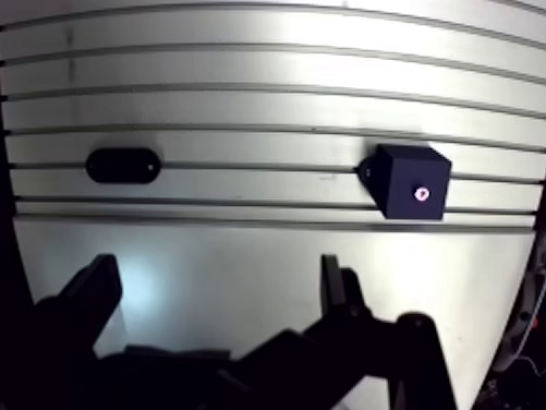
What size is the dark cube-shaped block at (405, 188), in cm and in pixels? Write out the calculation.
True size ≈ 8.8 cm
Endpoints: (404, 218), (408, 146)
Size in the image = √((408 - 404)² + (218 - 146)²) = 72 px
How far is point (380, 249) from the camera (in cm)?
57.0
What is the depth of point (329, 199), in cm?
54.7
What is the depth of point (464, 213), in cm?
56.5
